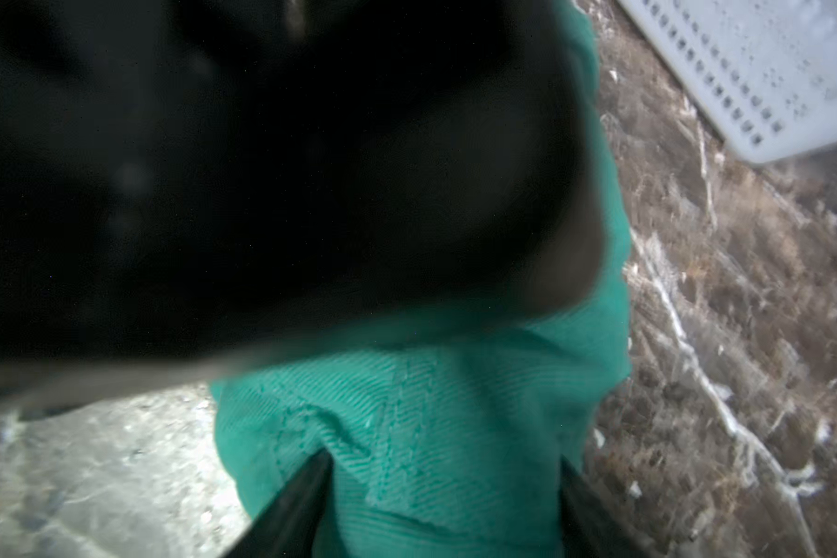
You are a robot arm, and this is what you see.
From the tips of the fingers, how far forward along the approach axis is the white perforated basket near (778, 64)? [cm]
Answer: For the fingertips to be even with the white perforated basket near (778, 64), the arm must advance 16.6 cm.
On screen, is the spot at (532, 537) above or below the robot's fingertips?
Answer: In the shot, the spot at (532, 537) is below the robot's fingertips.
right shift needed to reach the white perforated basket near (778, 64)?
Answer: yes
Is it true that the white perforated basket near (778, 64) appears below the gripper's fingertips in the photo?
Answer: No.
